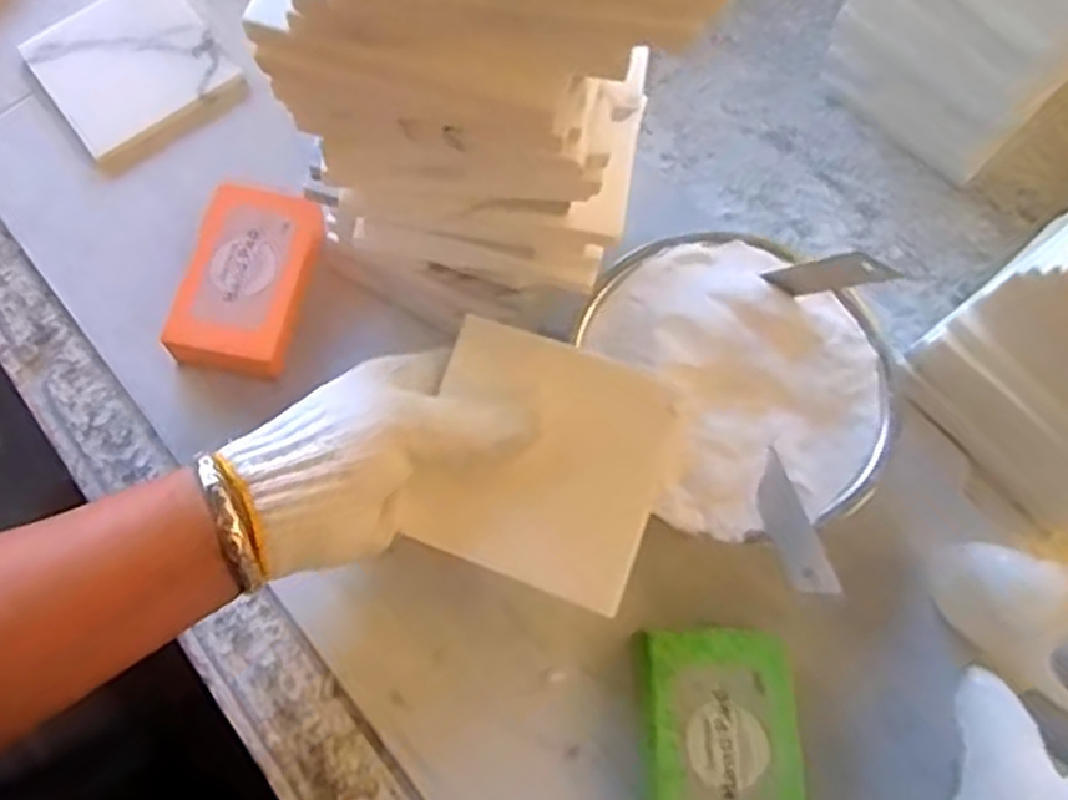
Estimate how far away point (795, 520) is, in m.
0.403
